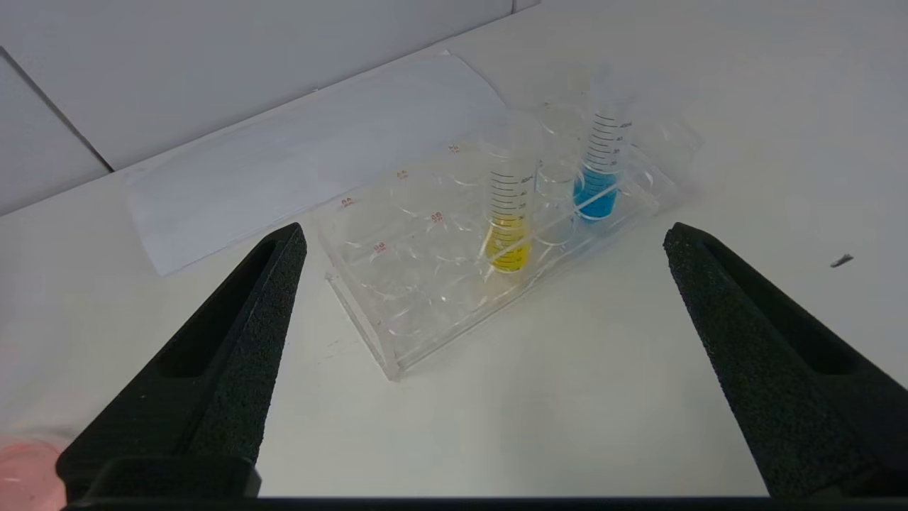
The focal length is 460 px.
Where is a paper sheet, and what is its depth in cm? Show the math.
Position in the image: (298, 163)
Edges: (135, 228), (478, 73)
Size in the image = √((478 - 135)² + (228 - 73)²) = 376 px
True size ≈ 30.8 cm
Depth = focal length × true size / size in the image = 460 × 30.8 / 376 = 37.7 cm
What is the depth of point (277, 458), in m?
0.257
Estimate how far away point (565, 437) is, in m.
0.268
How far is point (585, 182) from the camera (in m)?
0.290
